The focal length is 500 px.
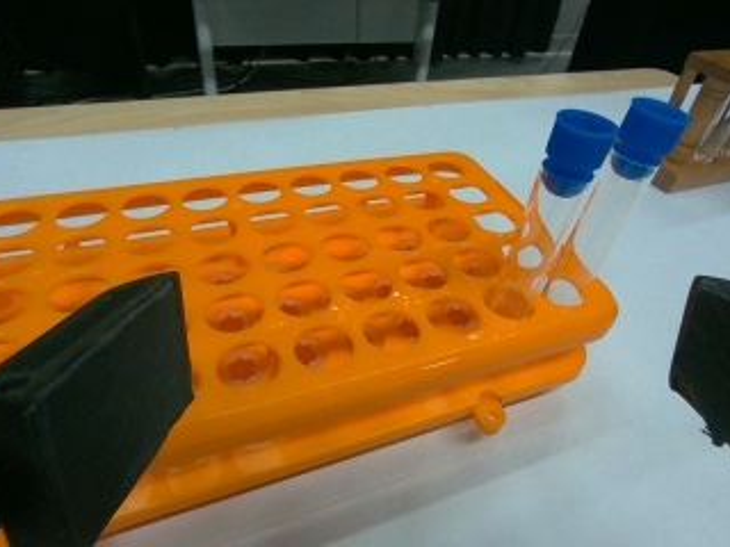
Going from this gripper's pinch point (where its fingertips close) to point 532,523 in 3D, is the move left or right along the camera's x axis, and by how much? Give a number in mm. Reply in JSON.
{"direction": "right", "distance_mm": 42}

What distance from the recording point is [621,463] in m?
0.181

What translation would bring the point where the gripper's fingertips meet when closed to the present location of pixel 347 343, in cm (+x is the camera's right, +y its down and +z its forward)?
(-1.9, 1.4, 4.1)

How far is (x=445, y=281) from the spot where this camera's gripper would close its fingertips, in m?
0.070

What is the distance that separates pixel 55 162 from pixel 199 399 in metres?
0.241

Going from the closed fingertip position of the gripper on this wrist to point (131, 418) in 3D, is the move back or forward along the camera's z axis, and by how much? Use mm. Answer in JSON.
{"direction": "back", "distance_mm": 42}

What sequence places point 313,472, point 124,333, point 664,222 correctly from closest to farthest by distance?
point 124,333 → point 313,472 → point 664,222

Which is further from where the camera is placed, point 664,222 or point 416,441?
point 664,222

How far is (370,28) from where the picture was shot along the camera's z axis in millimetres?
1698

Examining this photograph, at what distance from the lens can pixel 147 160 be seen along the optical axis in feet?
1.030

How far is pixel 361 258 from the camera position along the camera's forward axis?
0.184 metres

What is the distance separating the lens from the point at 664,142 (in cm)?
13.3

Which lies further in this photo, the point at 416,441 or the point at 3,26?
the point at 3,26

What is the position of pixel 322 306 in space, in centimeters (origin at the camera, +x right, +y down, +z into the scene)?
(-1.4, 1.1, 16.7)

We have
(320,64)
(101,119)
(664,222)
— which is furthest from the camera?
(320,64)

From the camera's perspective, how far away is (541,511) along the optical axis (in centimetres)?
16.6

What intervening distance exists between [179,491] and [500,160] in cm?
29.6

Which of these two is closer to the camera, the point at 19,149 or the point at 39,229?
the point at 39,229

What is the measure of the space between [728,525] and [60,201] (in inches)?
10.73

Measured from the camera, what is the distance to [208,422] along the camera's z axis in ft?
0.428

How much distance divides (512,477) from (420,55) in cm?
179.8

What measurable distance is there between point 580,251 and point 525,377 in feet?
0.163

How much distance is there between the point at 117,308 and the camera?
7.3 centimetres

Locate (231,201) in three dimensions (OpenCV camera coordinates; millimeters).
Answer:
(-54, -29, 204)

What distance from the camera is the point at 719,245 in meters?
0.296

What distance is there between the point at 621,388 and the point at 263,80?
6.497 ft

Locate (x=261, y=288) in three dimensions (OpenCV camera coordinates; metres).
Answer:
(-0.035, 0.005, 0.168)
